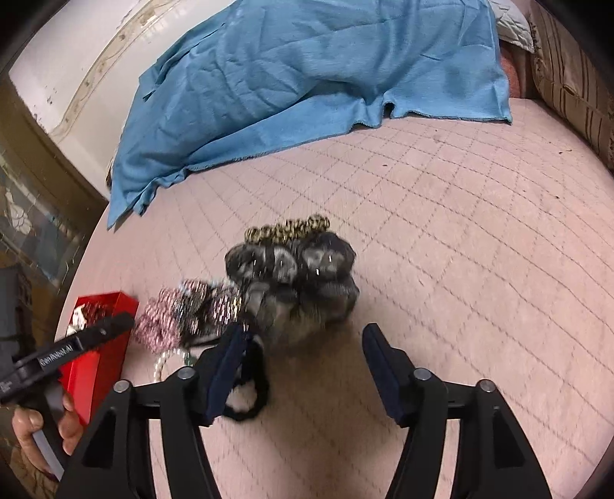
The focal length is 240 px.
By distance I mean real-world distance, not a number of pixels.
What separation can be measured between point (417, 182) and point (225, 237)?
224mm

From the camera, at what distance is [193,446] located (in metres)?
0.04

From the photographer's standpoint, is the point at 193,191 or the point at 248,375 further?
the point at 193,191

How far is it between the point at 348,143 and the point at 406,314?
0.24 m

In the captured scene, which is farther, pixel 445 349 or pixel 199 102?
pixel 199 102

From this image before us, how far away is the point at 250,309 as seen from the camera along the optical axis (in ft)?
0.48

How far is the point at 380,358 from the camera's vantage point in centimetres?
8.7

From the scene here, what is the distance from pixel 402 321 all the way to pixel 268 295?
3.69 inches

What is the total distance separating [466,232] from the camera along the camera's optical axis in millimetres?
162

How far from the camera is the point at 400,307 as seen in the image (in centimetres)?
15.7

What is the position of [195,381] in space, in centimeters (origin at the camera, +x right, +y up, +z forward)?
(-3.8, -4.1, 6.9)

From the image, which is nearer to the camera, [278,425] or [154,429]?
[278,425]

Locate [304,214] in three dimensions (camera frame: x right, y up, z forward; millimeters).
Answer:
(1, 52, 241)

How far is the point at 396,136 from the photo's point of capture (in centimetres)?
26.0

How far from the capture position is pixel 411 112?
28.4cm

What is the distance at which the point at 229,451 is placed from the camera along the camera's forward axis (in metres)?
0.14

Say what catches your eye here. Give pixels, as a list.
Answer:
- black hair band (250, 388)

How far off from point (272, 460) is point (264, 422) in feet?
0.10
